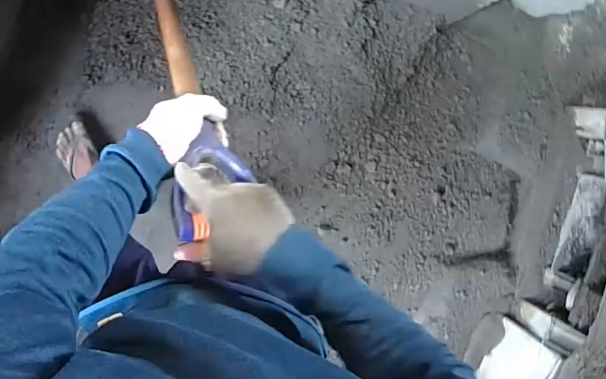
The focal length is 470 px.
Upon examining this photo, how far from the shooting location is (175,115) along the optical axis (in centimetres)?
55.0

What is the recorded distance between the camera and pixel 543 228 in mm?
1498

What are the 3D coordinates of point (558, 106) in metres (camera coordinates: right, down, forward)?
(0.927, -0.258, 1.461)

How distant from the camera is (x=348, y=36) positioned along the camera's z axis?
3.977 feet

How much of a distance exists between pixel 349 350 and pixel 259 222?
0.17m

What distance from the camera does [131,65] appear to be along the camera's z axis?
118.4 centimetres

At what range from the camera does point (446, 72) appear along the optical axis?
4.850ft

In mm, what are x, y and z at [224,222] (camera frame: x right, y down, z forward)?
(-81, 35, 475)

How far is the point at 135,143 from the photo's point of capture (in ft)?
1.66

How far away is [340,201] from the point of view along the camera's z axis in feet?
4.80

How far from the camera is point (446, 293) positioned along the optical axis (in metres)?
1.53

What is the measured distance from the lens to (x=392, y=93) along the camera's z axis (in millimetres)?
1384

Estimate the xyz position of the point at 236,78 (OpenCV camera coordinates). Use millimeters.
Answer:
(-181, -306, 1255)
